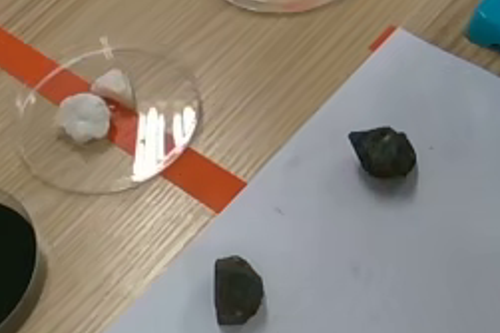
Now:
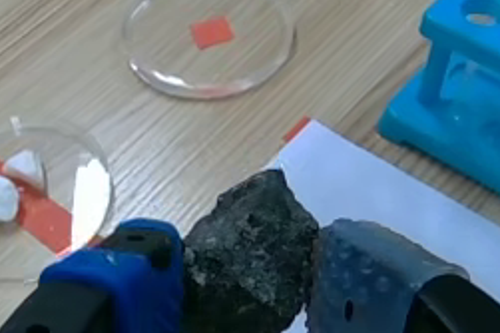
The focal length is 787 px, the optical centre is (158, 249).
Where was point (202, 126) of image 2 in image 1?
[286, 40]
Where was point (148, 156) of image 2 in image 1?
[234, 71]
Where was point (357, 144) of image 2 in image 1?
[445, 50]
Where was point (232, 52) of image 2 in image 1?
out of view
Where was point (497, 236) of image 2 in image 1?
out of view
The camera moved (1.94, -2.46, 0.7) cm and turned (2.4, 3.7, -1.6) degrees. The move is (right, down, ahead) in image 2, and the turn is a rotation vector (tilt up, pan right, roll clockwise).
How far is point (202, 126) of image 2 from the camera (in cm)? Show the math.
In image 1: (286, 40)
Lens distortion: small
Corrected for the turn = (286, 40) rotated by (-2.4, -3.7, 1.6) degrees = (238, 79)
Shift in y = 79 - 126 = -47 px
Pixels from centre = 79 - 249 = -170 px
Depth = (focal length * move down - pixels from centre * move ahead) / shift = (787 * (-2.46) - (-170) * 0.7) / (-47) = (-1936.02 - (-119)) / (-47) = -1817.02 / (-47) = 38.7 cm
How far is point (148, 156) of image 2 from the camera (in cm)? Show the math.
In image 1: (234, 71)
Lens distortion: small
Corrected for the turn = (234, 71) rotated by (-2.4, -3.7, 1.6) degrees = (187, 107)
Shift in y = 107 - 156 = -49 px
Pixels from centre = 107 - 249 = -142 px
Depth = (focal length * move down - pixels from centre * move ahead) / shift = (787 * (-2.46) - (-142) * 0.7) / (-49) = (-1936.02 - (-99.4)) / (-49) = -1836.62 / (-49) = 37.5 cm
